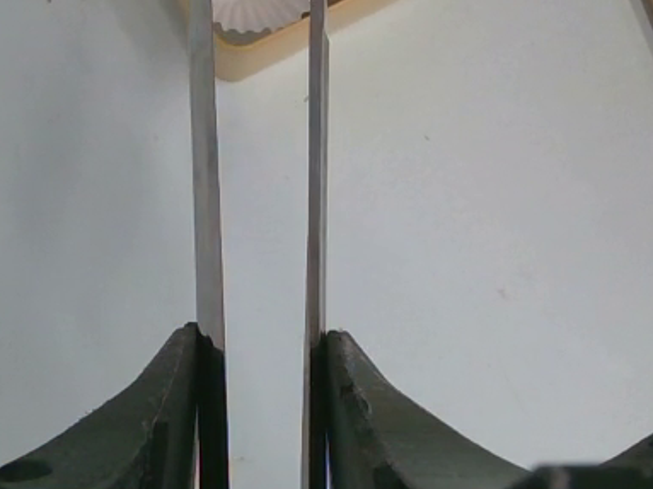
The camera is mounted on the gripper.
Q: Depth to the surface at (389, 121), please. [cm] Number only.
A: 29.7
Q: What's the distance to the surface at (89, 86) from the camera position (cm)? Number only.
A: 27.4
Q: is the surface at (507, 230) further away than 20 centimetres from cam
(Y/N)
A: Y
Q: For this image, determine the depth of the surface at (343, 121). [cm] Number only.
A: 29.3
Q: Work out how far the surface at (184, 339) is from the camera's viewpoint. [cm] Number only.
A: 13.5
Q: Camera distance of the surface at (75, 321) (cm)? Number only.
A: 27.4
